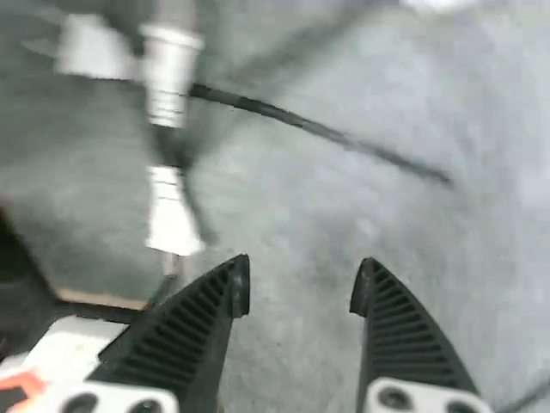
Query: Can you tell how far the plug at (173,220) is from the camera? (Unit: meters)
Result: About 0.196 meters.
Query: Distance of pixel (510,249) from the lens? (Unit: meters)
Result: About 0.218 meters.
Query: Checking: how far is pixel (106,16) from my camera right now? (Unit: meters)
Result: About 0.164 meters.
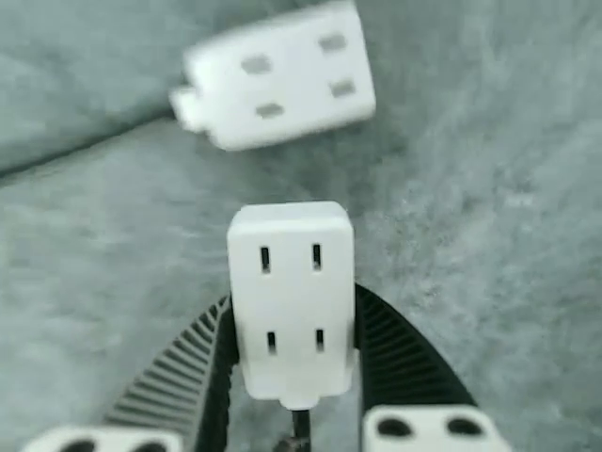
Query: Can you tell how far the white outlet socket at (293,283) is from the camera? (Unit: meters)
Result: About 0.104 meters.
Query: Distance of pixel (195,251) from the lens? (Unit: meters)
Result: About 0.156 meters.
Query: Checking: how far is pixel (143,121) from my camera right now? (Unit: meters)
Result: About 0.144 meters.
